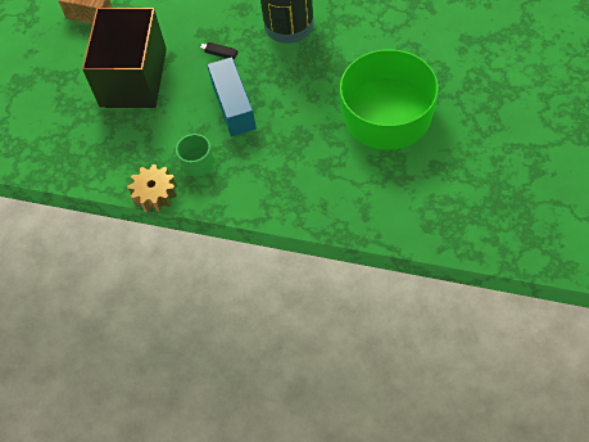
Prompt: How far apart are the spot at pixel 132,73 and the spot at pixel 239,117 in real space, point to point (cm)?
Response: 12.9 cm

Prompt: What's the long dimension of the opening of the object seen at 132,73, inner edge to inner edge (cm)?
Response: 8.9 cm

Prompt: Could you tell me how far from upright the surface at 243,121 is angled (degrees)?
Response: 1 deg

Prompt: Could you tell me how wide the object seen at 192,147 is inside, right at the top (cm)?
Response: 3.5 cm

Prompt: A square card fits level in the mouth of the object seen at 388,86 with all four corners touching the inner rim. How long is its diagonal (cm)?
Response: 10.5 cm

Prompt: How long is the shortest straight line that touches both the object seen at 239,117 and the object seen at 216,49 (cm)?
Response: 2.6 cm

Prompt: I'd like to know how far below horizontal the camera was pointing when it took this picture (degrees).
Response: 59 deg

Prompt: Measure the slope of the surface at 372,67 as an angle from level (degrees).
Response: 86 deg

